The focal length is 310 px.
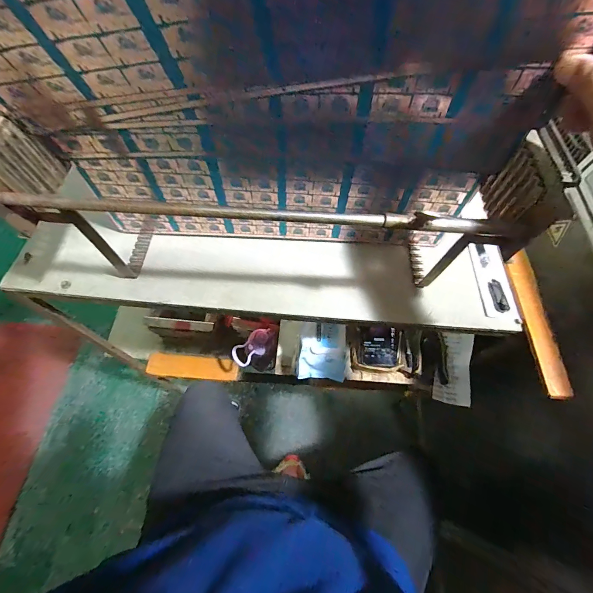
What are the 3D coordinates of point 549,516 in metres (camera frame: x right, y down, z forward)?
(0.434, 0.374, 0.523)

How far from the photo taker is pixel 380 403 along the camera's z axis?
118.0 cm

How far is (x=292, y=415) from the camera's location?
115.7cm

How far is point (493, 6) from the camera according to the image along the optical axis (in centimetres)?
19.4

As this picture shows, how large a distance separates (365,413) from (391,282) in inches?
34.36

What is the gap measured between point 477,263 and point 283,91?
403 millimetres

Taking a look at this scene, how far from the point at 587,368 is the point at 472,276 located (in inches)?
10.04

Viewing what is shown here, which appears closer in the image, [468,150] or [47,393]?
[468,150]

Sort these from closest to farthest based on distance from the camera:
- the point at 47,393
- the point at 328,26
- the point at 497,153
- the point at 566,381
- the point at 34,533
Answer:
1. the point at 328,26
2. the point at 497,153
3. the point at 566,381
4. the point at 34,533
5. the point at 47,393

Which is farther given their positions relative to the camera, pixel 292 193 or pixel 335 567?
pixel 292 193

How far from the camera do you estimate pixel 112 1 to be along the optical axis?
209 millimetres

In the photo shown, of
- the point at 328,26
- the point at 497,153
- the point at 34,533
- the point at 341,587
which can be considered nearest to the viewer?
the point at 328,26

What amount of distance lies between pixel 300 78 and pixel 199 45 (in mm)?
83

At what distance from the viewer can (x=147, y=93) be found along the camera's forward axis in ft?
0.897

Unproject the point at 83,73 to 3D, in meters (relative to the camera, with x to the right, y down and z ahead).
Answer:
(-0.176, -0.187, 0.257)

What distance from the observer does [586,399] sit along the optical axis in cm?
49.9

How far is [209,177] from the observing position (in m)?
0.395

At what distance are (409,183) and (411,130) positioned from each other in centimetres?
9.1

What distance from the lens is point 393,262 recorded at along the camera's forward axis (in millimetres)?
475

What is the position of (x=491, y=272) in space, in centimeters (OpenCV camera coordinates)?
(31.5, -4.1, 47.9)

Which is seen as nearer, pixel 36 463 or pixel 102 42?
pixel 102 42

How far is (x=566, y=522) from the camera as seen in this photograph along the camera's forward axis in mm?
498

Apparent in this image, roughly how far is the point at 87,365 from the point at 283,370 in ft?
3.136
